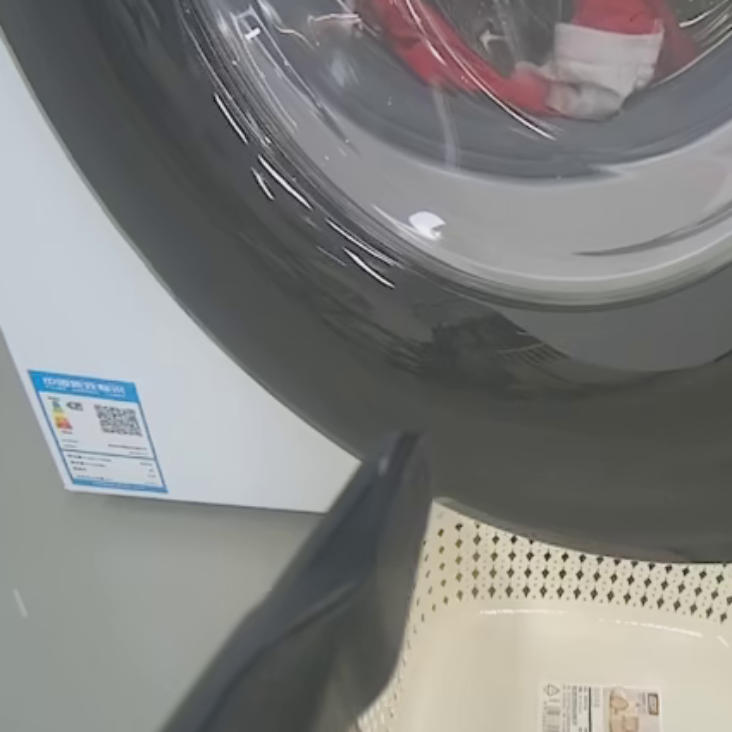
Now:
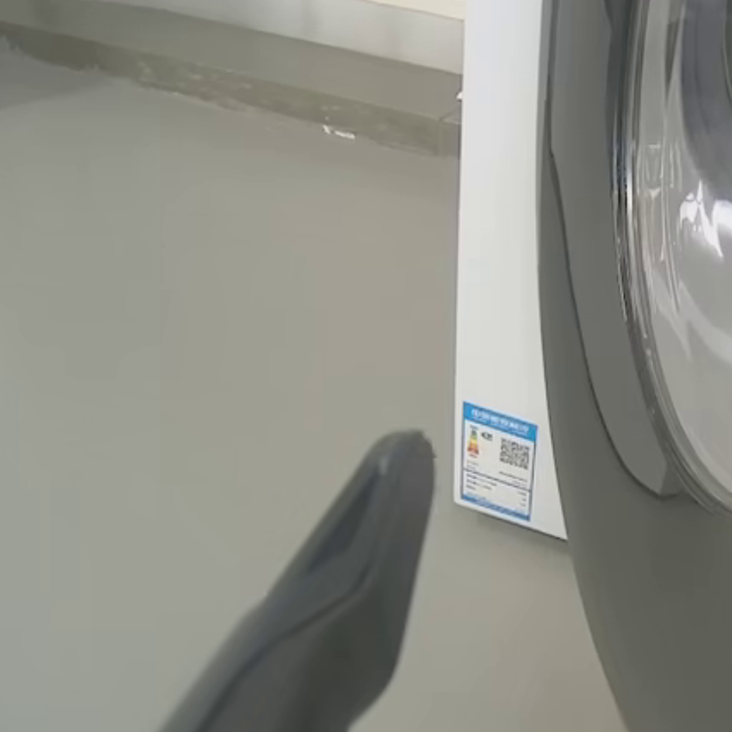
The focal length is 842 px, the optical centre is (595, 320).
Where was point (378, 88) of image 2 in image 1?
out of view
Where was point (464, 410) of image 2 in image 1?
[33, 381]
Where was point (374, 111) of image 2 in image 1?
out of view
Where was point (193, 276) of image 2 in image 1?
out of view
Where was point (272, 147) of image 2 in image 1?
out of view
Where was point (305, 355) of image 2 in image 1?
out of view
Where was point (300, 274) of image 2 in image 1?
out of view
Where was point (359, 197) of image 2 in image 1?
out of view
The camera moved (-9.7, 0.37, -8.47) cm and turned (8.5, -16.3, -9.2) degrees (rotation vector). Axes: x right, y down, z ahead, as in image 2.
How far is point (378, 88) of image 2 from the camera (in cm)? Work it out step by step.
Match in image 1: out of view, so can't triangulate
Estimated depth: about 134.5 cm
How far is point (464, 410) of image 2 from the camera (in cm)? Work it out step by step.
Match in image 1: (33, 381)
Lens distortion: too large to triangulate
Estimated depth: about 69.3 cm
